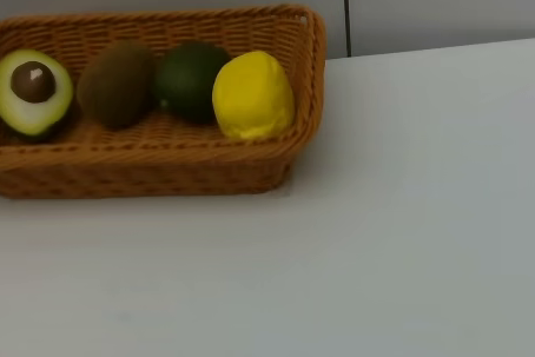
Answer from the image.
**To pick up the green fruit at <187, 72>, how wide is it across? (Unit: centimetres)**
4.3 centimetres

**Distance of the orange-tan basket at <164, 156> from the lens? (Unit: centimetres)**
47.3 centimetres

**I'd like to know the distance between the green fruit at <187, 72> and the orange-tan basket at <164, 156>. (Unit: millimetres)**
102 millimetres

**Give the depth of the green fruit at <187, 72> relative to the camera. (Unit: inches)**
21.4 inches

